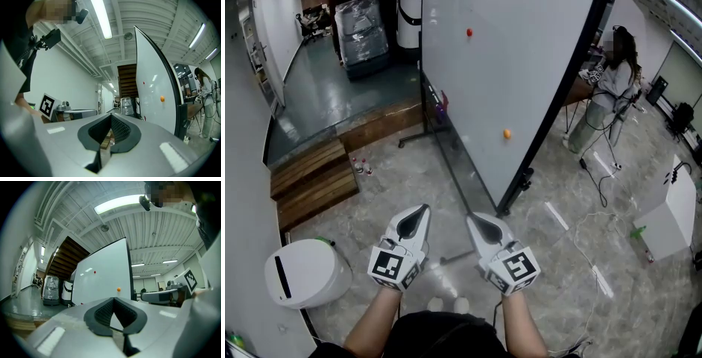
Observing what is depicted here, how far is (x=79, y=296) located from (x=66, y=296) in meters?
1.71

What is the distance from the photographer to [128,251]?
0.45m

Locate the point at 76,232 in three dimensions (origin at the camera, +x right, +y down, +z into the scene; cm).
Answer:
(-120.5, -129.8, 139.0)

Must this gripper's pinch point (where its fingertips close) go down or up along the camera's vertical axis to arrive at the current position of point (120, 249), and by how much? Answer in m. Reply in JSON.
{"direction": "up", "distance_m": 0.262}

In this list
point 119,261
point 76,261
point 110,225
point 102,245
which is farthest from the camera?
point 76,261

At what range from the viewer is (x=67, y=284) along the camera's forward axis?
1.72 metres

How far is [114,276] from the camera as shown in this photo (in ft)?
1.48

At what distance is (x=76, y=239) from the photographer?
1.41 meters

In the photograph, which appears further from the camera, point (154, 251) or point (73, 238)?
point (154, 251)

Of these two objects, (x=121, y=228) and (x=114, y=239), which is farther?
(x=114, y=239)

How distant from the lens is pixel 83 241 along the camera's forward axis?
5.161 feet

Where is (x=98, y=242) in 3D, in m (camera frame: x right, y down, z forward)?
(-0.508, -1.089, 1.888)

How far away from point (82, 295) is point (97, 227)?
1796 mm

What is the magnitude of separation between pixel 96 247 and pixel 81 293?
2.04m

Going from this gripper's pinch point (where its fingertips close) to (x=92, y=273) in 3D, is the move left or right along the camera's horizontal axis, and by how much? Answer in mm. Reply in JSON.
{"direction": "left", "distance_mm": 235}

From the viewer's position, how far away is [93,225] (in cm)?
113.7

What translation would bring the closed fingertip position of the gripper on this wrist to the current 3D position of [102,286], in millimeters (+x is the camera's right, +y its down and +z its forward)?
(-91, 102, 369)

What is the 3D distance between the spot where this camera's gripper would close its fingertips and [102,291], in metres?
0.39

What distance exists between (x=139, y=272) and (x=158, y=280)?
7.914ft

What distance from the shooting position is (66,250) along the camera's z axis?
1.71 metres

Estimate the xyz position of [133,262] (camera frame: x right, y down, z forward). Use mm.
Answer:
(1407, -510, 3224)

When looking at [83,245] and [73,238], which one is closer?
[73,238]

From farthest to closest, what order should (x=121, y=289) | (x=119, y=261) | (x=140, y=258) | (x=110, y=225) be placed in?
(x=140, y=258)
(x=110, y=225)
(x=119, y=261)
(x=121, y=289)

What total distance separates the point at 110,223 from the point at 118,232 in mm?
398

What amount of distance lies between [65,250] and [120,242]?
7.599ft

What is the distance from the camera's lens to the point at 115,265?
0.48 m

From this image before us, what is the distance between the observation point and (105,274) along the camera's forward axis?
50.6 centimetres
